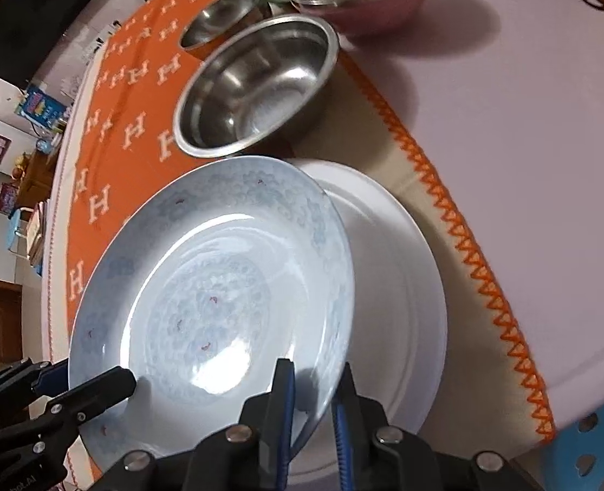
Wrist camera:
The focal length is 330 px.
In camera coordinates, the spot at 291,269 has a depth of 147 mm.
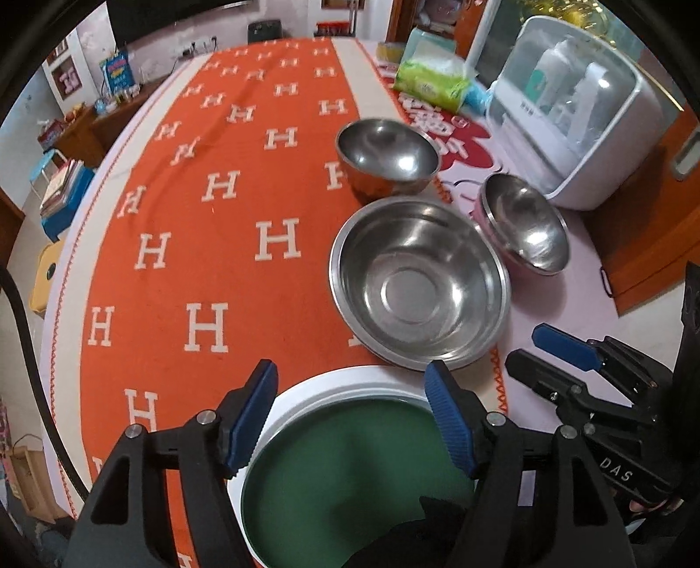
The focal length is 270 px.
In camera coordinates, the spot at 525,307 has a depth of 257 mm.
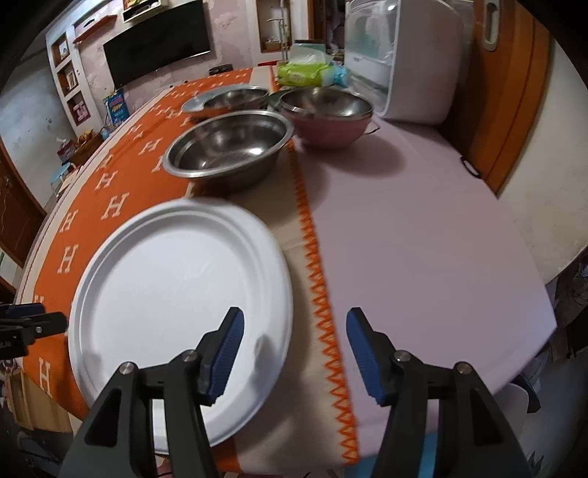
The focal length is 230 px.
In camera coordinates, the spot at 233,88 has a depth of 447 mm.
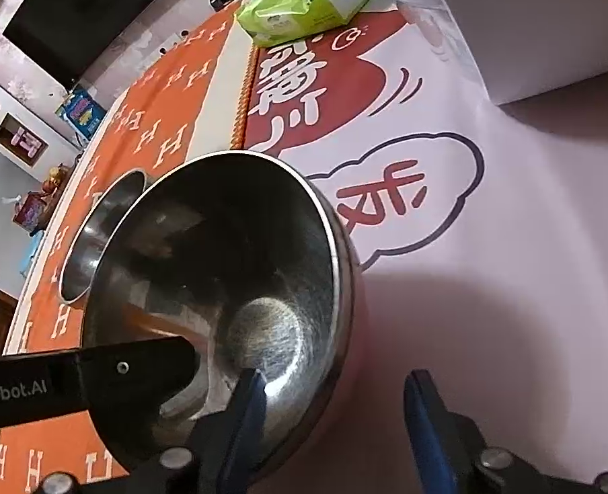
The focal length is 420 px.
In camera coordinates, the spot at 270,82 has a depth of 379 mm.
